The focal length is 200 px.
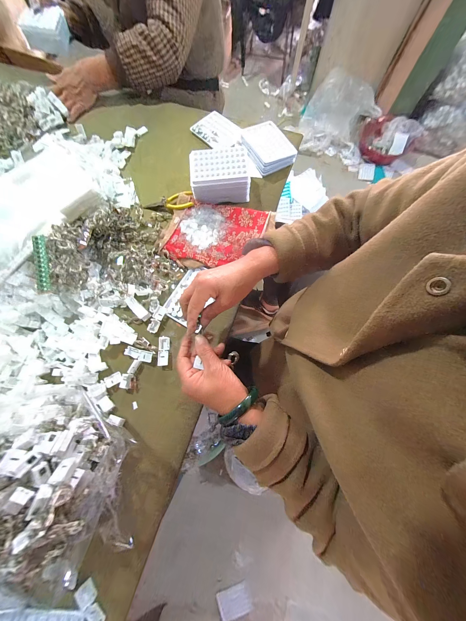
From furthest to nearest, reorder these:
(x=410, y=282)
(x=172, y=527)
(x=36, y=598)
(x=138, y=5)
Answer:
1. (x=172, y=527)
2. (x=138, y=5)
3. (x=36, y=598)
4. (x=410, y=282)

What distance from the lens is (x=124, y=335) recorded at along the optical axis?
0.391 metres

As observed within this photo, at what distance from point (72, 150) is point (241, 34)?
2061 mm

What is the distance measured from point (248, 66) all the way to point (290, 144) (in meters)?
1.947

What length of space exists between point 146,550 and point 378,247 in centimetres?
52.0

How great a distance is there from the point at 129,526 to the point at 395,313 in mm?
471

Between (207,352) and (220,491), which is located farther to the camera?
(220,491)

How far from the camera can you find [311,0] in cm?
142.4

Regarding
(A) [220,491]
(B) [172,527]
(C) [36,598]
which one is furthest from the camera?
(A) [220,491]

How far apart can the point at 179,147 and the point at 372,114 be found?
158.1cm

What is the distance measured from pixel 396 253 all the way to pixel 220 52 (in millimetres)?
1003

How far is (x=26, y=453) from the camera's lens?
263mm

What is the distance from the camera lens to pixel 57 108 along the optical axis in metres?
0.545

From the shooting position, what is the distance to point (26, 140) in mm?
537

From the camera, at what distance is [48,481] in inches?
9.84

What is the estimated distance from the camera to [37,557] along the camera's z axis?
231 mm

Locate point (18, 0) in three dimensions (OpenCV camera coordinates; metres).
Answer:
(-0.843, -1.221, 0.790)

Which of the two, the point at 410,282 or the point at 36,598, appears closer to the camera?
the point at 410,282

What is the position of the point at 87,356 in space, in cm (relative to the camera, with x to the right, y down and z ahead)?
(-27.3, 8.6, 37.8)

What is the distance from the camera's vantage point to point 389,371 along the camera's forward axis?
0.535 feet

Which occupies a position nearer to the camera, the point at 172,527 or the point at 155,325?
the point at 155,325

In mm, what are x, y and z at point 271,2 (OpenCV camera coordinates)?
(233, -1871, 1219)

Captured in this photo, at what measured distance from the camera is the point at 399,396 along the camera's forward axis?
0.149m
